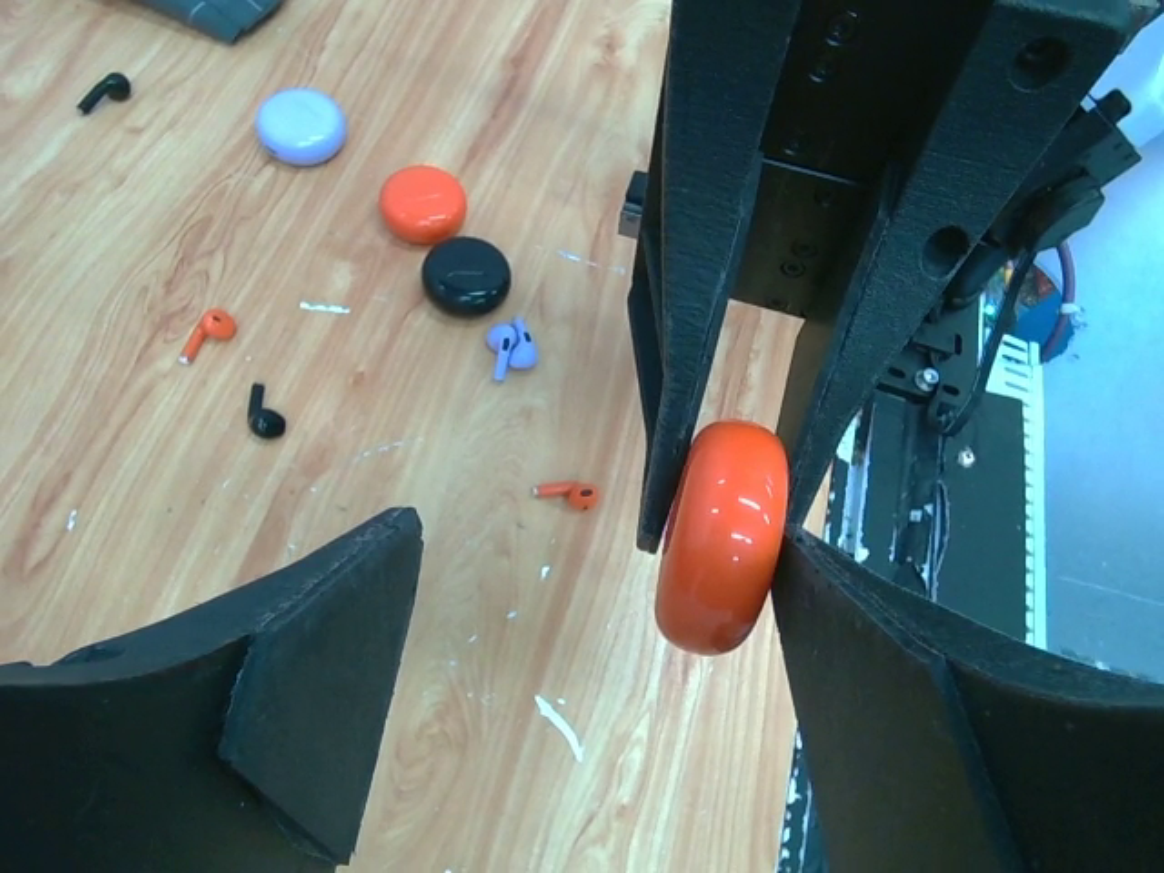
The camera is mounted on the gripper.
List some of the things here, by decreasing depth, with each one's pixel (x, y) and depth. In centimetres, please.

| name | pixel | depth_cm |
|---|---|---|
| black earbud | [115, 86] | 41.3 |
| lavender earbud | [524, 355] | 38.2 |
| lavender earbud | [502, 339] | 38.2 |
| red earbud | [579, 495] | 35.6 |
| black earbud | [268, 424] | 34.7 |

